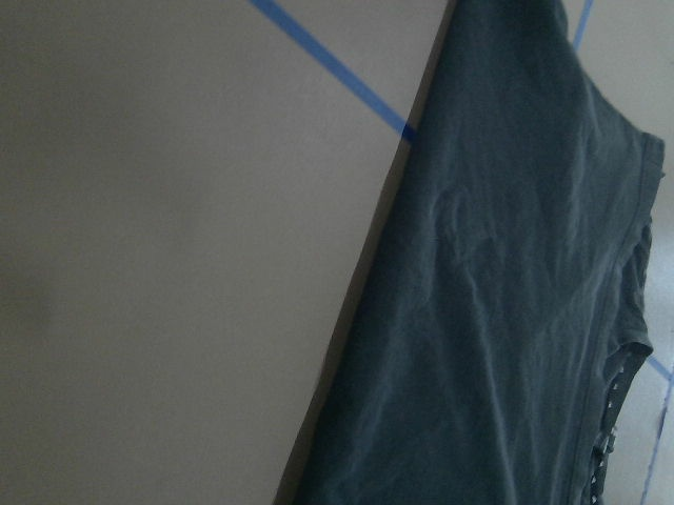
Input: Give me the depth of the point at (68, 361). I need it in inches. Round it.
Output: 8 in
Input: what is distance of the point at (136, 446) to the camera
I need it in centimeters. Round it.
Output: 22 cm
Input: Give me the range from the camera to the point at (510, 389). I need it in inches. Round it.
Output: 15 in
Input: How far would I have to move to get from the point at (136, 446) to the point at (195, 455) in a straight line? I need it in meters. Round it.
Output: 0.03 m
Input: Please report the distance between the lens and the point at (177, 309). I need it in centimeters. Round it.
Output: 23 cm
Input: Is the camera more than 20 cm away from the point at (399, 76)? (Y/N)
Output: Y
